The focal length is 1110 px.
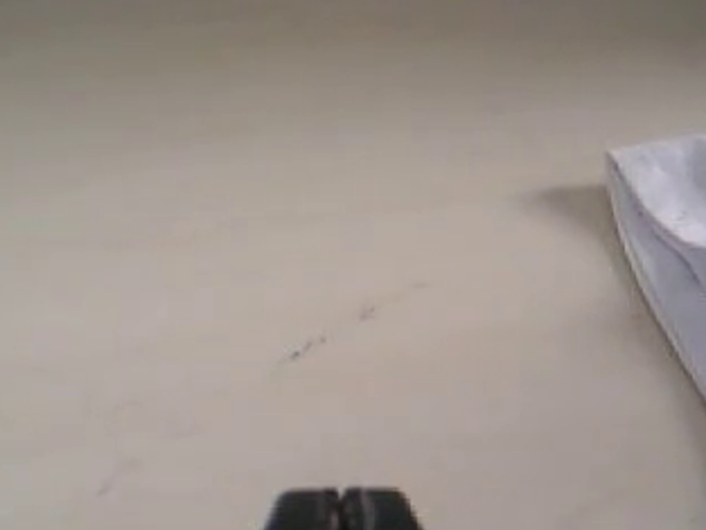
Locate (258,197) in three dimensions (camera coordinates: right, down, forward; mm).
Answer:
(-39, -28, 451)

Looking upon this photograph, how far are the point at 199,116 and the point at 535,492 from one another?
26.3 cm

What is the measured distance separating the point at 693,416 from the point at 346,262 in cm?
13.7

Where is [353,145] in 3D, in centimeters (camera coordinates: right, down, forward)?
(0.0, -5.1, 47.4)

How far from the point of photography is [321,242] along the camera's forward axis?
42.2cm

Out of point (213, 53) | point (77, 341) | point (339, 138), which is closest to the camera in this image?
point (77, 341)

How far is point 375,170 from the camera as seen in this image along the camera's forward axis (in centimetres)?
45.6

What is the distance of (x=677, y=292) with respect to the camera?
14.88 inches

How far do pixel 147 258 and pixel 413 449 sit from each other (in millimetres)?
146

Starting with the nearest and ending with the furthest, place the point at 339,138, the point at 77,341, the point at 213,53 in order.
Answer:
the point at 77,341 < the point at 339,138 < the point at 213,53

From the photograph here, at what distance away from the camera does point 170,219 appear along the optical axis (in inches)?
17.50

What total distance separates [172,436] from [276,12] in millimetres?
300

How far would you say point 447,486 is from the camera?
32.2 centimetres

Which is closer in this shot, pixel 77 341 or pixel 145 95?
pixel 77 341

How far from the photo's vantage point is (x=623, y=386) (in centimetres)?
34.6

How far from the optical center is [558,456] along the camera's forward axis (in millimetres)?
327

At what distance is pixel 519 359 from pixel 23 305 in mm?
184

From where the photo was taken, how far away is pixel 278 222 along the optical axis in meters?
0.435

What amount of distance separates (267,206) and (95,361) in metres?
0.101

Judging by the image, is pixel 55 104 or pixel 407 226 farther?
pixel 55 104

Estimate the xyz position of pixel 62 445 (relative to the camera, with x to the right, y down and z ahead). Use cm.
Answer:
(-9.3, 5.7, 35.2)

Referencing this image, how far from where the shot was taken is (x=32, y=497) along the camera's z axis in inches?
13.22
